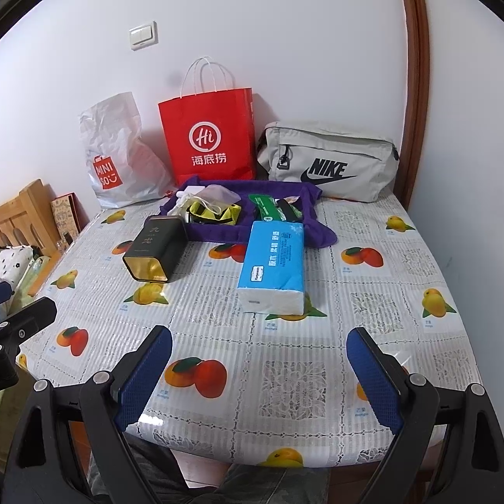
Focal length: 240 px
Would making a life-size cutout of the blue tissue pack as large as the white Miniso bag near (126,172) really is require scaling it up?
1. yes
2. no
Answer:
1.
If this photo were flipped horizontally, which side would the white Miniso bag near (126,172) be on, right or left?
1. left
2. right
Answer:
2.
